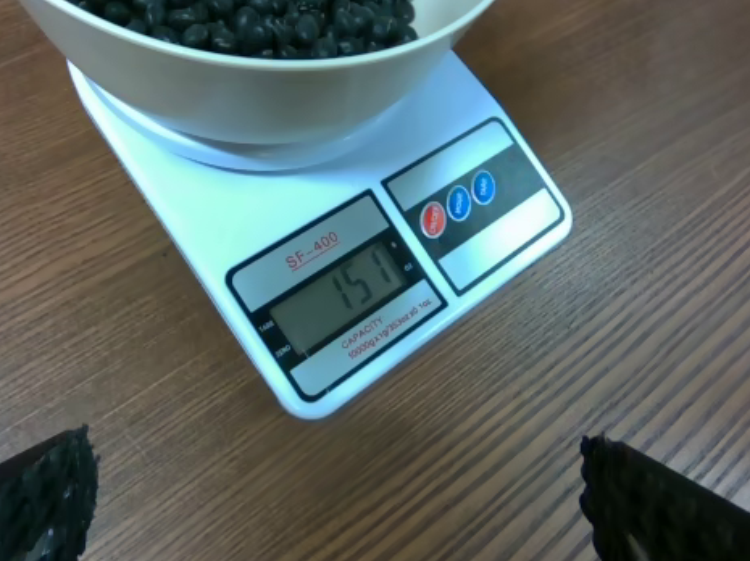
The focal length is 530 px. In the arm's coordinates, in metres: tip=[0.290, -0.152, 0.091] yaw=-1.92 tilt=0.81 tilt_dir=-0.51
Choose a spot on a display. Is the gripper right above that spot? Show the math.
Display: pixel (347, 290)
Where the gripper would land: (303, 464)
Gap right in the image ~ 0.013 m
Gap up in the image ~ 0.062 m
Image right, in the arm's axes = (cos(yaw), sin(yaw)) = (cos(-1.92), sin(-1.92)) = (-0.342, -0.940)
Image up, in the arm's axes = (-sin(yaw), cos(yaw)) = (0.940, -0.342)
Move = gap right * image right + gap up * image up = 0.013 * (-0.342, -0.940) + 0.062 * (0.940, -0.342) = (0.054, -0.033) m
Goal = tip + move = (0.290, -0.152) + (0.054, -0.033) = (0.344, -0.185) m
Length of the move = sqrt(0.054**2 + (-0.033)**2) = 0.063 m
Lined up (within 0.02 m)? 0.063 >= 0.02, so no
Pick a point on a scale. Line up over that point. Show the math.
Scale: pixel (352, 236)
Where the gripper would land: (303, 464)
Gap right in the image ~ 0.013 m
Gap up in the image ~ 0.084 m
Image right, in the arm's axes = (cos(yaw), sin(yaw)) = (cos(-1.92), sin(-1.92)) = (-0.342, -0.940)
Image up, in the arm's axes = (-sin(yaw), cos(yaw)) = (0.940, -0.342)
Move = gap right * image right + gap up * image up = 0.013 * (-0.342, -0.940) + 0.084 * (0.940, -0.342) = (0.075, -0.041) m
Goal = tip + move = (0.290, -0.152) + (0.075, -0.041) = (0.365, -0.193) m
Length of the move = sqrt(0.075**2 + (-0.041)**2) = 0.085 m
Lined up to begin with (within 0.02 m)? 0.085 >= 0.02, so no
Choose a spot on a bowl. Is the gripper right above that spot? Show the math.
Bowl: pixel (229, 99)
Where the gripper would land: (303, 464)
Gap right in the image ~ -0.030 m
Gap up in the image ~ 0.090 m
Image right, in the arm's axes = (cos(yaw), sin(yaw)) = (cos(-1.92), sin(-1.92)) = (-0.342, -0.940)
Image up, in the arm's axes = (-sin(yaw), cos(yaw)) = (0.940, -0.342)
Move = gap right * image right + gap up * image up = -0.030 * (-0.342, -0.940) + 0.090 * (0.940, -0.342) = (0.095, -0.003) m
Goal = tip + move = (0.290, -0.152) + (0.095, -0.003) = (0.385, -0.155) m
Length of the move = sqrt(0.095**2 + (-0.003)**2) = 0.095 m
Lined up (within 0.02 m)? 0.095 >= 0.02, so no
